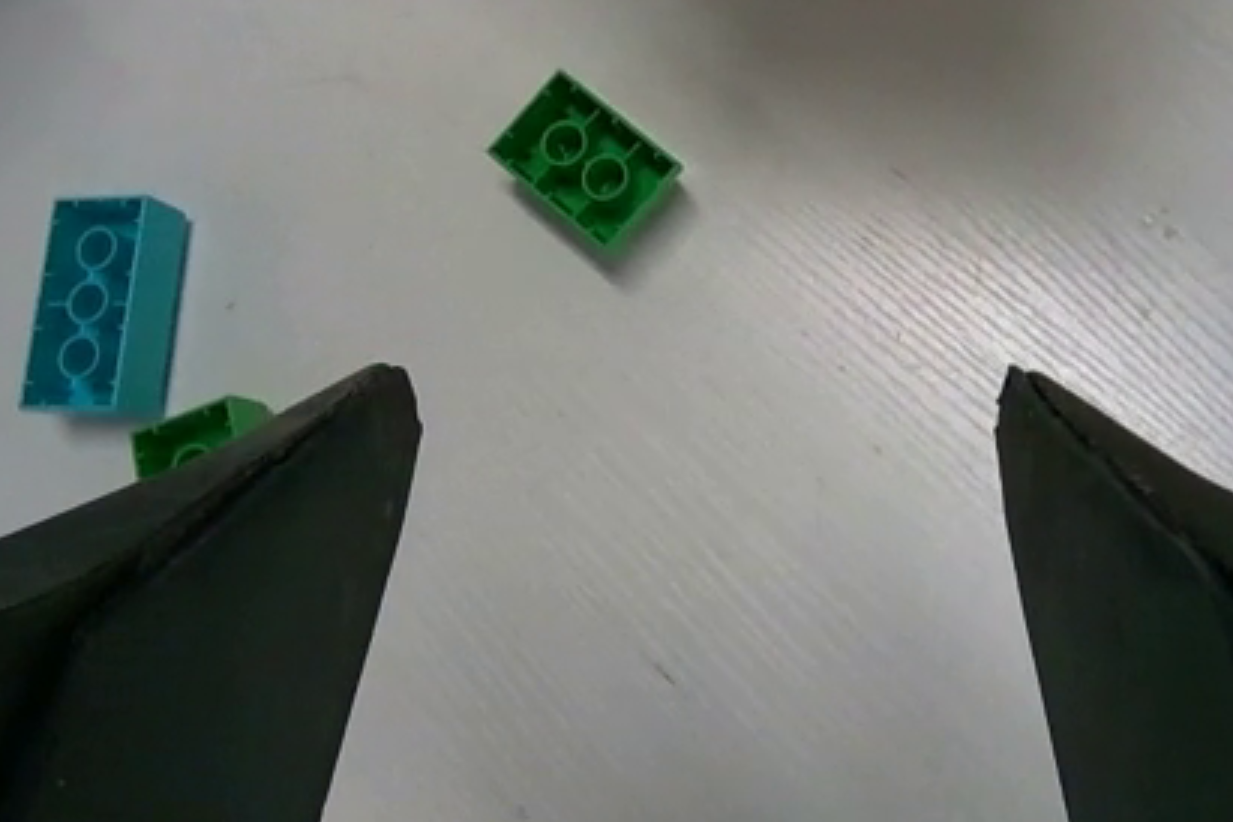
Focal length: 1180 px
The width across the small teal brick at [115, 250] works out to 4 cm.
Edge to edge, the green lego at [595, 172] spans 3 cm.
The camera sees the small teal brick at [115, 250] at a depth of 34 cm.
